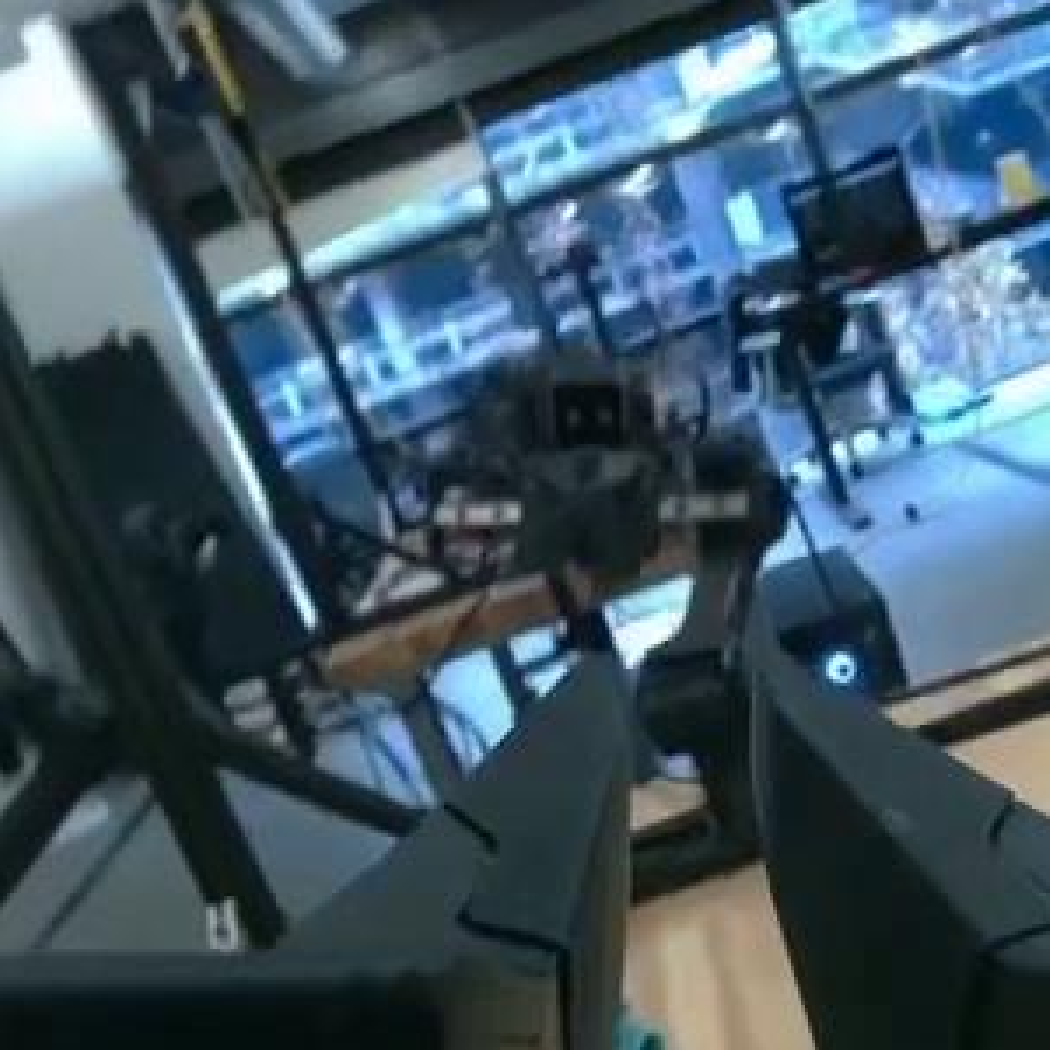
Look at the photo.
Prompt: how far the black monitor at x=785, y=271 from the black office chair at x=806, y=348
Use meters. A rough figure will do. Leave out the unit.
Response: 0.33

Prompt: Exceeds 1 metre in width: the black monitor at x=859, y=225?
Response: No.

